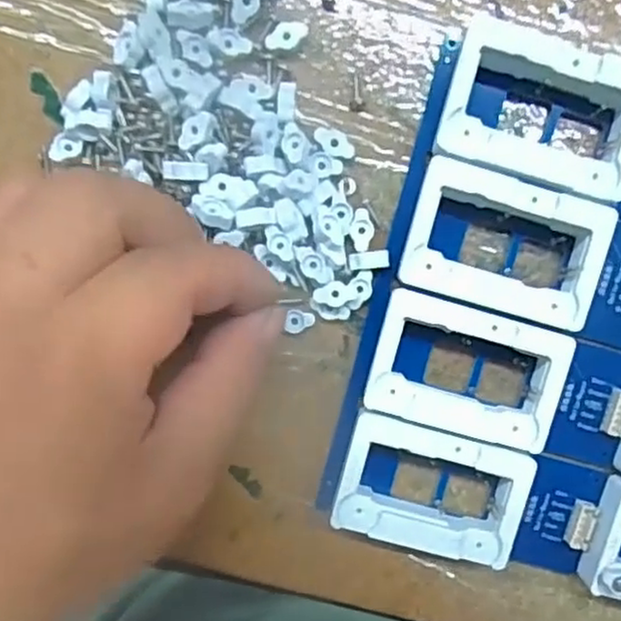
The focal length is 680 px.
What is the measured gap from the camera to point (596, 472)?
0.734ft

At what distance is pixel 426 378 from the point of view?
232mm

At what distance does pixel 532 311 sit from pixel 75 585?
151 millimetres

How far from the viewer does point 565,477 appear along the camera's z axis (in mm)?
225

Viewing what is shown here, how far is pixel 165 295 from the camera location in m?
0.174

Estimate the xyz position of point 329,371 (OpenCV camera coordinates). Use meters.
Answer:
(0.007, 0.022, 0.234)

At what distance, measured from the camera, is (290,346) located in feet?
0.766

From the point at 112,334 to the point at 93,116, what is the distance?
92 millimetres

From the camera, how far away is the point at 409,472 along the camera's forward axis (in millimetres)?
233

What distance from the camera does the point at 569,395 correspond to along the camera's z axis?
225 millimetres

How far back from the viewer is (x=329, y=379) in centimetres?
23.4

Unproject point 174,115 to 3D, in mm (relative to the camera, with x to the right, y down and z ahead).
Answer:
(-41, -58, 229)

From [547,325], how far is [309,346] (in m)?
0.079

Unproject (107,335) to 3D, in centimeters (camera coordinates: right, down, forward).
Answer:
(-4.6, 0.7, 16.5)

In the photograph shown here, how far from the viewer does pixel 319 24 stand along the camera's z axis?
0.230m

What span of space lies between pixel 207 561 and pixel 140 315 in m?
0.113
